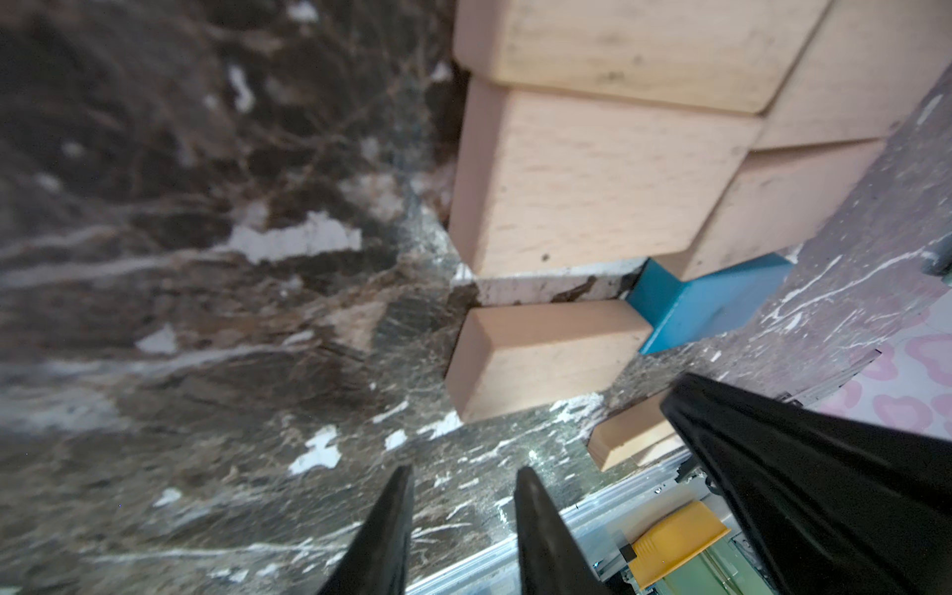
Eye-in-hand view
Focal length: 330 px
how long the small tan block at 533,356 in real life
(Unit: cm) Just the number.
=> 6.2
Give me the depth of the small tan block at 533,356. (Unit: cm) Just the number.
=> 8.6
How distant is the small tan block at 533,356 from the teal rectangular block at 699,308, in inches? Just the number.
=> 2.4
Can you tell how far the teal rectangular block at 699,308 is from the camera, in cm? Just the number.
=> 10.5
